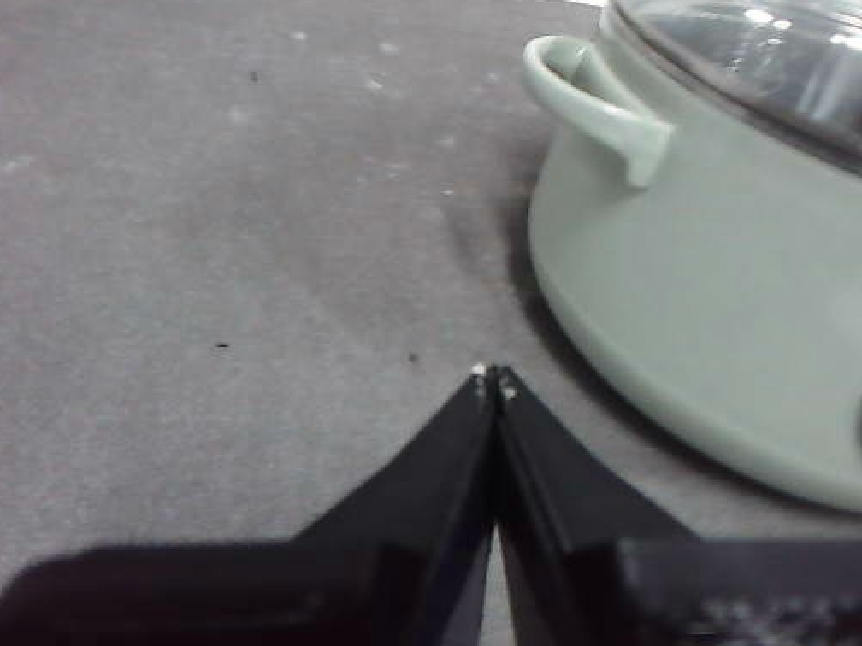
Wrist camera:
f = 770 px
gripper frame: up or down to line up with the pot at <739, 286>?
Down.

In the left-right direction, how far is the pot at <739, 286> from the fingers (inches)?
Right 3.1 inches.

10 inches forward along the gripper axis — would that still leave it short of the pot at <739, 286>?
No.

